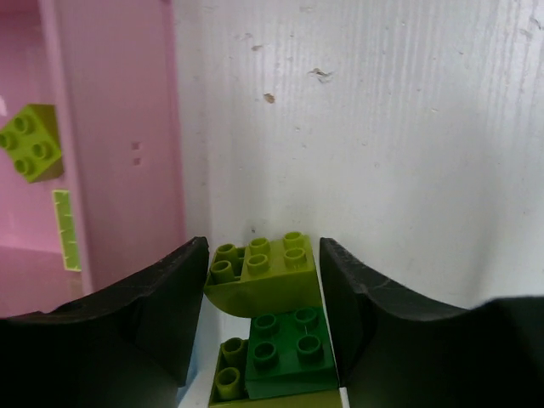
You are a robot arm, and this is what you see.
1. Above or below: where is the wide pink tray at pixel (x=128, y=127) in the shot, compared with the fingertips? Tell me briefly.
In the shot, the wide pink tray at pixel (x=128, y=127) is above the fingertips.
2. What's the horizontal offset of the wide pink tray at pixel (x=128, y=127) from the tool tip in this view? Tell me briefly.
5.9 centimetres to the left, approximately.
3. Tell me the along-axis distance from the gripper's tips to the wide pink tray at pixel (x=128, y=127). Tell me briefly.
Estimated 3.9 centimetres.
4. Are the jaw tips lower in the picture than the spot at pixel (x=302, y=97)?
Yes.
